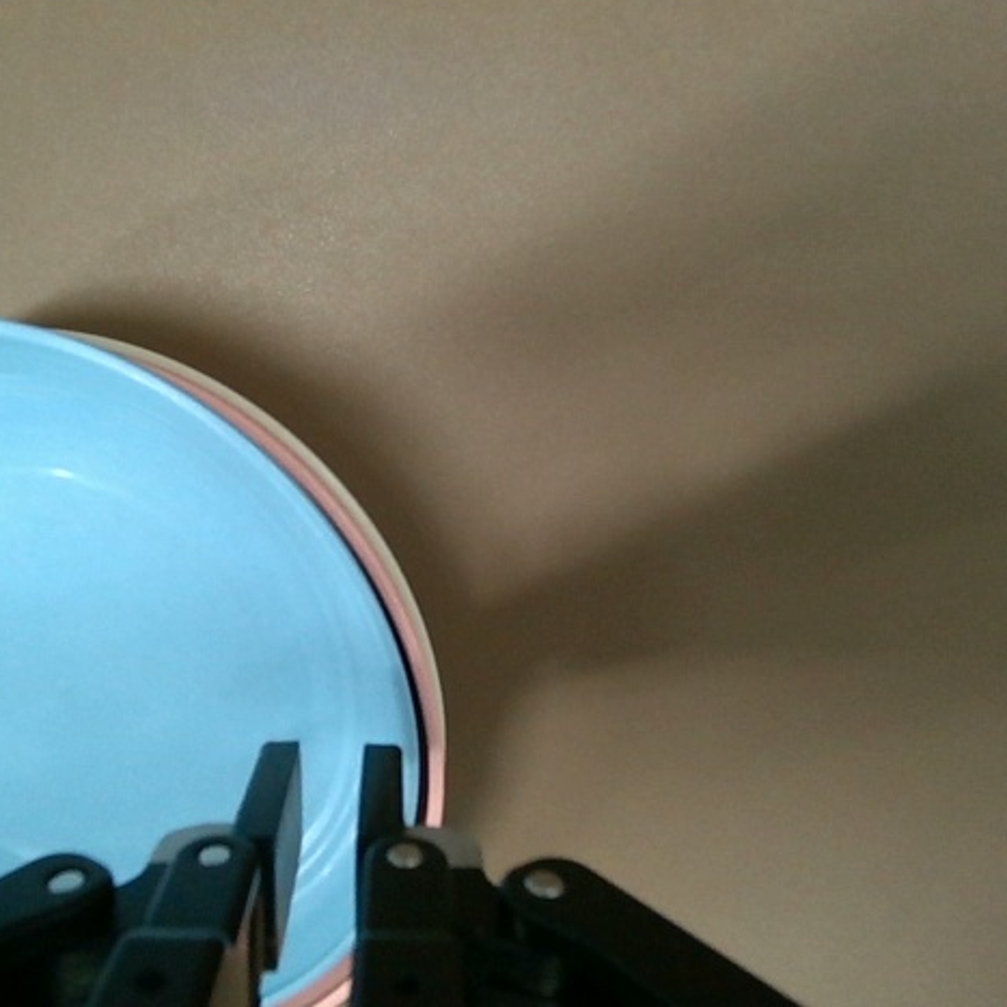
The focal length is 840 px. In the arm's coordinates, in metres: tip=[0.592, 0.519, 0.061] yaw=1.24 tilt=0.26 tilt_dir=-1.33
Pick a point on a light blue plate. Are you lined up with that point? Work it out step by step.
Light blue plate: pixel (18, 607)
Spot straight below the gripper: (373, 712)
Gap right in the image ≈ -0.097 m
Gap up in the image ≈ 0.017 m
Image right, in the arm's axes = (cos(yaw), sin(yaw)) = (cos(1.24), sin(1.24)) = (0.325, 0.946)
Image up, in the arm's axes = (-sin(yaw), cos(yaw)) = (-0.946, 0.325)
Move = gap right * image right + gap up * image up = -0.097 * (0.325, 0.946) + 0.017 * (-0.946, 0.325) = (-0.048, -0.086) m
New position = tip + move = (0.592, 0.519) + (-0.048, -0.086) = (0.544, 0.433) m
Distance to move = sqrt((-0.048)^2 + (-0.086)^2) = 0.098 m
Lined up (within 0.02 m)? 0.098 >= 0.02, so no
